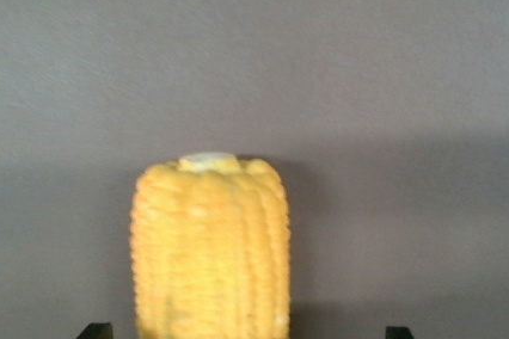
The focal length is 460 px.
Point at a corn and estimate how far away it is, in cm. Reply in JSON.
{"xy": [210, 211], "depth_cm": 13.5}
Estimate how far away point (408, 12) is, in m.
0.165
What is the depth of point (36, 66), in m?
0.171
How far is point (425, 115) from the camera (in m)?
0.169
